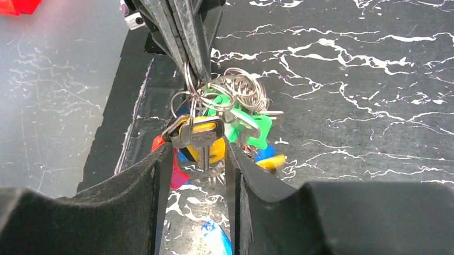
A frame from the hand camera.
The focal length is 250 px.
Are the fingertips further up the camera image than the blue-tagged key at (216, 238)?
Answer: Yes
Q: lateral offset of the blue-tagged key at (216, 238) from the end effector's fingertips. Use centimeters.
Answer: Right: 1.4 centimeters
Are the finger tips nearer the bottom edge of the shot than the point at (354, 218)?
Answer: No
